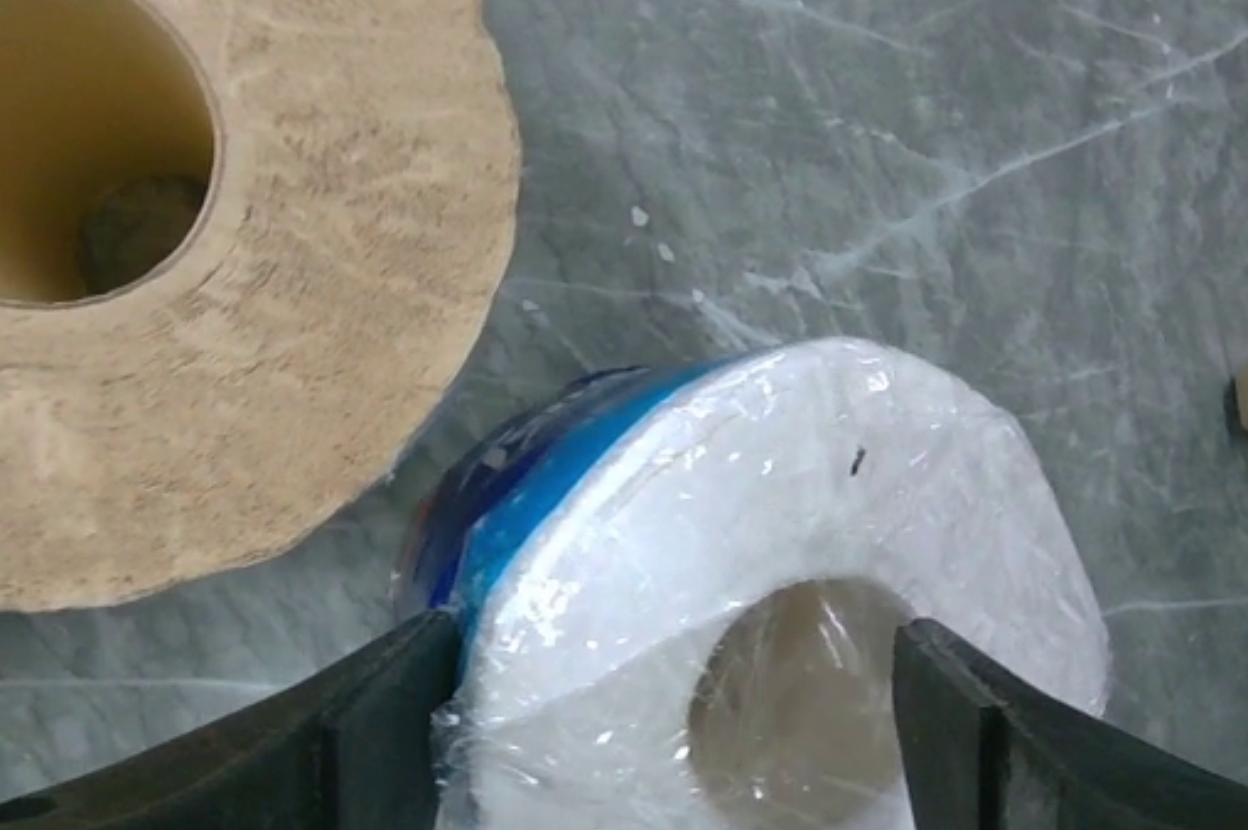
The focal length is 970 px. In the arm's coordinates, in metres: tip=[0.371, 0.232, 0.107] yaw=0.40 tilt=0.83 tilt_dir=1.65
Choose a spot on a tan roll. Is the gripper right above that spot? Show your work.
Tan roll: pixel (119, 443)
Spot straight below the gripper: (693, 629)
Gap right in the image ~ -0.074 m
Gap up in the image ~ 0.029 m
Image right, in the arm's axes = (cos(yaw), sin(yaw)) = (cos(0.40), sin(0.40)) = (0.921, 0.389)
Image up, in the arm's axes = (-sin(yaw), cos(yaw)) = (-0.389, 0.921)
Move = gap right * image right + gap up * image up = -0.074 * (0.921, 0.389) + 0.029 * (-0.389, 0.921) = (-0.079, -0.002) m
Target = tip + move = (0.371, 0.232) + (-0.079, -0.002) = (0.292, 0.230) m
Distance to move = sqrt((-0.079)**2 + (-0.002)**2) = 0.079 m
Lined up (within 0.02 m)? 0.079 >= 0.02, so no
